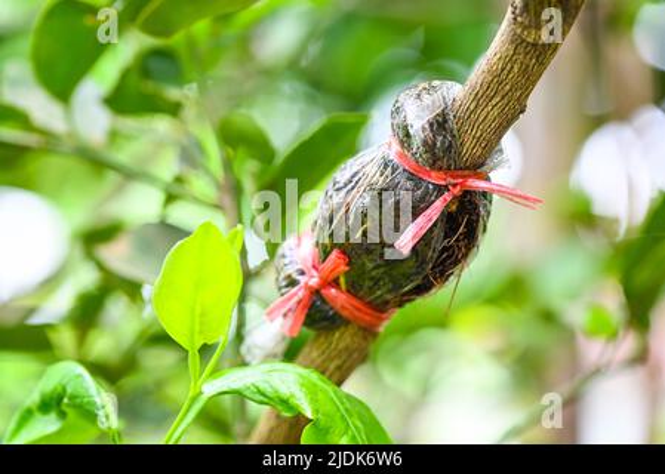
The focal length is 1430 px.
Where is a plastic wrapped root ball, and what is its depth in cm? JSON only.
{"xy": [391, 203], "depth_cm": 49.6}
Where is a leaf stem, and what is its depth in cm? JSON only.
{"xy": [194, 393], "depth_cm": 49.5}
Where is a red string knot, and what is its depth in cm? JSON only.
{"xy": [452, 191], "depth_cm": 48.5}
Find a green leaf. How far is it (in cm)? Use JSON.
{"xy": [304, 402], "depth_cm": 47.1}
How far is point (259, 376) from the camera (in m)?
0.482
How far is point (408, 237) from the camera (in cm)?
48.4
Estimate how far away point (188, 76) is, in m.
0.688
